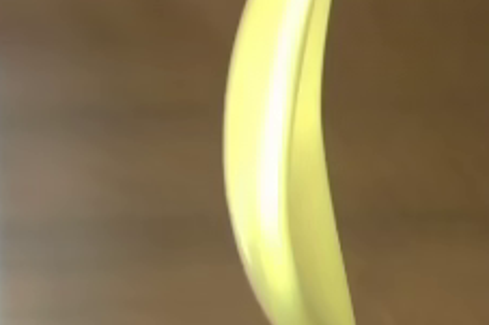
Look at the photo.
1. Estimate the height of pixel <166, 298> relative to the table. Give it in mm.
about 0 mm
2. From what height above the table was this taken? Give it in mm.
about 257 mm
